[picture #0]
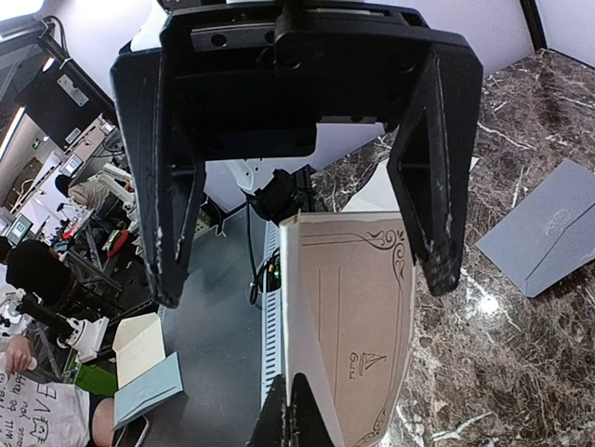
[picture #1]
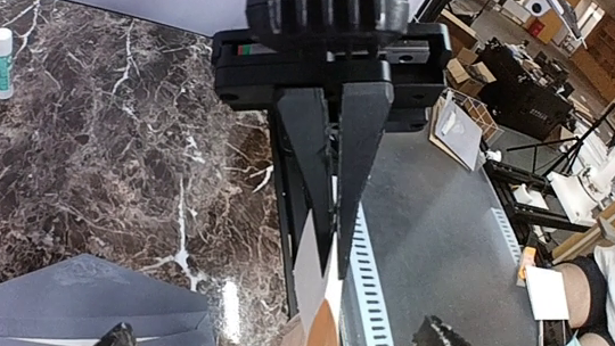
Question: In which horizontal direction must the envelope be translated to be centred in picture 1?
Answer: right

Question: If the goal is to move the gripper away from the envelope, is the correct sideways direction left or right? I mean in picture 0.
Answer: left

